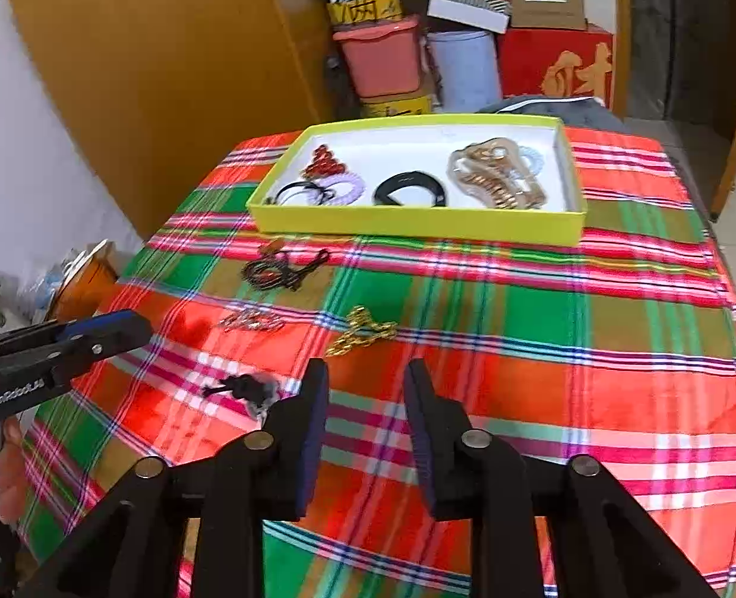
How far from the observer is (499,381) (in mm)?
195

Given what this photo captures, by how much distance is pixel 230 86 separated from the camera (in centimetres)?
69.0

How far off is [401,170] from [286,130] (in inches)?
22.22

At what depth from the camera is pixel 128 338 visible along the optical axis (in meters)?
0.179

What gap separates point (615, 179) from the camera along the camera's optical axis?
0.273 m

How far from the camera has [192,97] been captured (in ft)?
2.327

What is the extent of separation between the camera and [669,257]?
20.9cm

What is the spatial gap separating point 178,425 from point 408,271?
199mm

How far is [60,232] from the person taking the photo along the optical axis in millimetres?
841

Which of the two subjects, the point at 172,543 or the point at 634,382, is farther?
the point at 634,382

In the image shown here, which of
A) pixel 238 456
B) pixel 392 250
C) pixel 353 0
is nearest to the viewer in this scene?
pixel 238 456

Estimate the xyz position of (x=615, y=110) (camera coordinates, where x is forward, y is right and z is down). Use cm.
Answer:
(93.5, 87.5, -64.5)

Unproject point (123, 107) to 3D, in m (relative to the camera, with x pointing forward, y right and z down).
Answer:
(0.725, -0.665, -0.509)

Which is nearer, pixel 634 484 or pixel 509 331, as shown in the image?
pixel 634 484

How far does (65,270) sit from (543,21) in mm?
1545

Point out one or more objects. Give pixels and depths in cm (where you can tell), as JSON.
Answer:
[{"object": "yellow-green box", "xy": [414, 225], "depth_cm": 27.0}, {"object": "gold chain", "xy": [360, 335]}, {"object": "dark bead bracelet", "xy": [283, 267]}, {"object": "wooden wardrobe", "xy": [129, 59], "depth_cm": 61.2}, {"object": "silver-red chain", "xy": [250, 322]}, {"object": "gold clip", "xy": [494, 175], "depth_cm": 25.0}]

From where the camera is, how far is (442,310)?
235mm

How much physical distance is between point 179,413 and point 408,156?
12.40 inches
